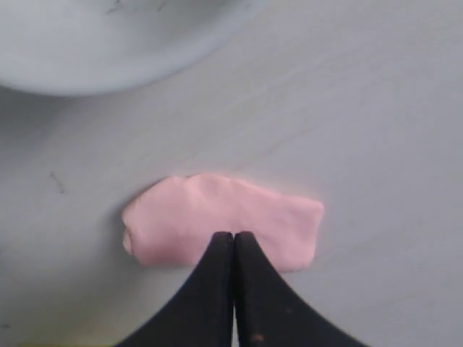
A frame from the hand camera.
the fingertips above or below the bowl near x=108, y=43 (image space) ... below
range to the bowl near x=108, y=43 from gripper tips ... 8 cm
